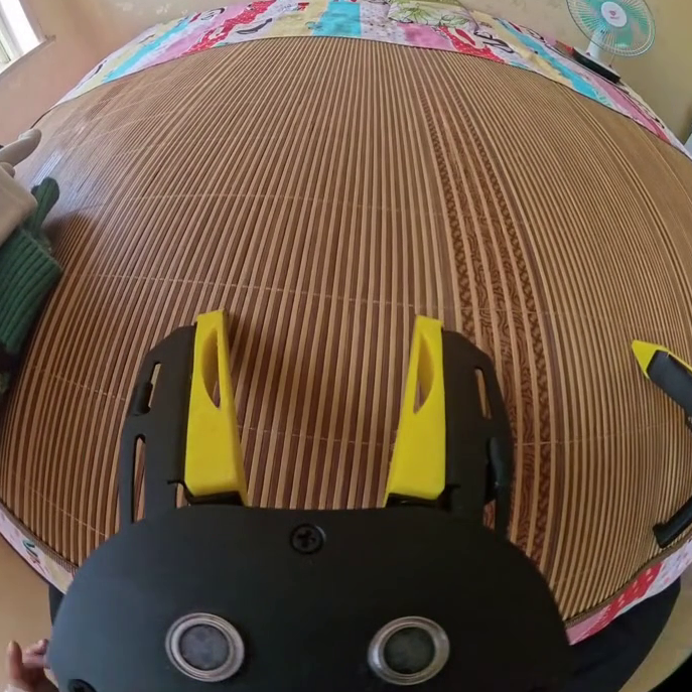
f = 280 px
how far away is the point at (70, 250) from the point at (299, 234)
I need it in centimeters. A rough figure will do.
27 cm
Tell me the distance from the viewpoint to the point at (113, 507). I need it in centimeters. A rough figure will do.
14 cm
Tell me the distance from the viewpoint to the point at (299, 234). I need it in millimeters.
218 mm
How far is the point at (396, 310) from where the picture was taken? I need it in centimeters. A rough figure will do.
20 cm
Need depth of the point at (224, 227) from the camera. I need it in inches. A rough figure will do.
9 in
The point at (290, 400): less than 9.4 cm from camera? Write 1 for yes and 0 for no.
0
